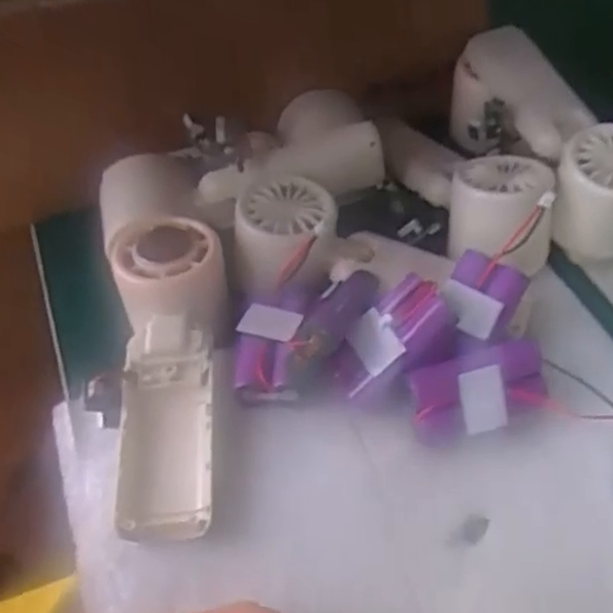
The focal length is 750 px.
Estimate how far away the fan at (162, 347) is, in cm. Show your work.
Endpoints: (159, 155), (179, 539)
Actual size: about 19.4 cm
Size in the image = sqrt((179 - 159)^2 + (539 - 155)^2) = 385 px
Distance = focal length * actual size / size in the image = 750 * 19.4 / 385 = 37.8 cm
